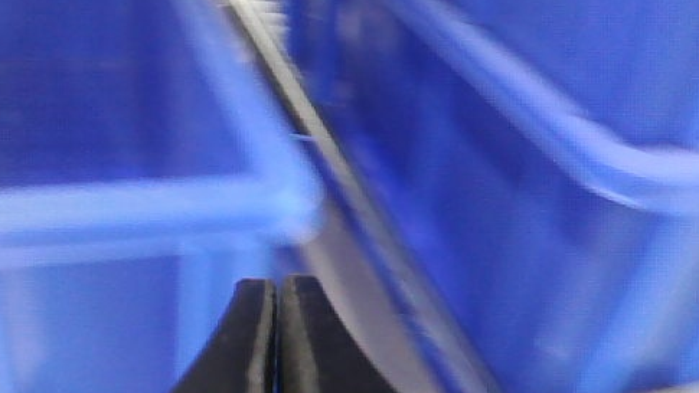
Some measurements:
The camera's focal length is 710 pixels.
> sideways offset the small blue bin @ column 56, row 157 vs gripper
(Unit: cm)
15.8 centimetres left, more or less.
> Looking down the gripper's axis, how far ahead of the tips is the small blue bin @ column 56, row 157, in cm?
39.6 centimetres or so.
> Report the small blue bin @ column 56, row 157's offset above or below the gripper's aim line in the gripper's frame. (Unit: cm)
You'd move 12.3 centimetres down.
